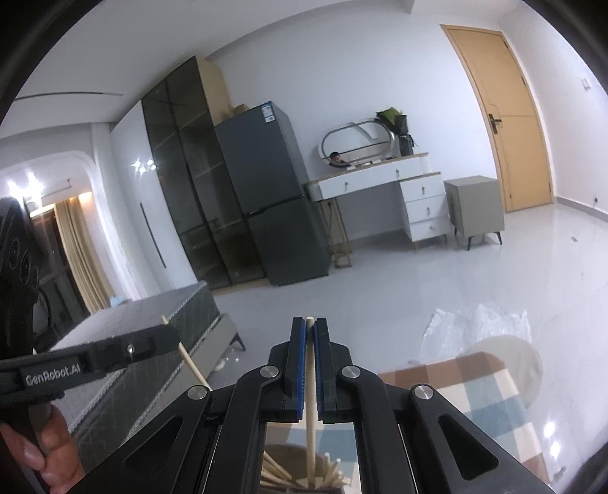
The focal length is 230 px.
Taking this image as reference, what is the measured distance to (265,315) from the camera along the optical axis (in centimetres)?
152.2

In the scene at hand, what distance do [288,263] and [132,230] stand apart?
1904 millimetres

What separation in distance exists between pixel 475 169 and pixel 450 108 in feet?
2.045

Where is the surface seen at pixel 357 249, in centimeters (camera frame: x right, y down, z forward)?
(43.4, -13.1, 211.3)

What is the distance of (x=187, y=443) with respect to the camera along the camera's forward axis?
44 millimetres

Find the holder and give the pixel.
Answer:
[304, 475]

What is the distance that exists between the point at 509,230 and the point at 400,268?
1.108m

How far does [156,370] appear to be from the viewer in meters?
0.656

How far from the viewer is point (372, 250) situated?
2.000 metres

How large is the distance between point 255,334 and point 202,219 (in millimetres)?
1176

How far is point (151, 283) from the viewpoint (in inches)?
87.93

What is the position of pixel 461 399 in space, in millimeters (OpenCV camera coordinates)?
(249, 223, 278)

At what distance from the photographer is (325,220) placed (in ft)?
6.841

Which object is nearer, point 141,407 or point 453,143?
point 141,407

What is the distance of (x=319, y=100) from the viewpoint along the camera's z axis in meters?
1.725

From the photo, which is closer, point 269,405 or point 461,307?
point 269,405

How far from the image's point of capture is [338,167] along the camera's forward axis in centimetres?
188.9

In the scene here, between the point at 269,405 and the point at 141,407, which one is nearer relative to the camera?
the point at 269,405

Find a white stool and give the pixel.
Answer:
(509,357)
